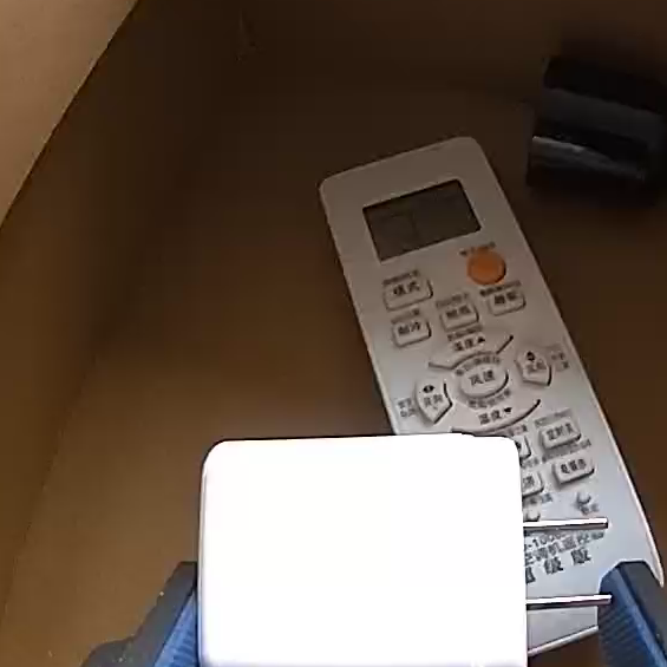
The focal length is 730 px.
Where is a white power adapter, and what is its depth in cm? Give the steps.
Location: (359, 566)
Opposite edges: (200, 573), (523, 567)
Apparent size = sqrt((523 - 200)^2 + (573 - 567)^2) = 323 px
Actual size ≈ 4.9 cm
Distance from the camera = focal length * actual size / apparent size = 730 * 4.9 / 323 = 11.1 cm
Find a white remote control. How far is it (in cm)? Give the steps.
Location: (458, 315)
Opposite edges: (391, 423), (572, 344)
Apparent size = sqrt((572 - 391)^2 + (423 - 344)^2) = 197 px
Actual size ≈ 4.7 cm
Distance from the camera = focal length * actual size / apparent size = 730 * 4.7 / 197 = 17.4 cm
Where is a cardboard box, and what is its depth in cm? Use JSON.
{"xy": [58, 273], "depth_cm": 16.9}
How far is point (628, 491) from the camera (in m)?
0.155
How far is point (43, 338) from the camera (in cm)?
17.1
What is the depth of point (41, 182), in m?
0.148
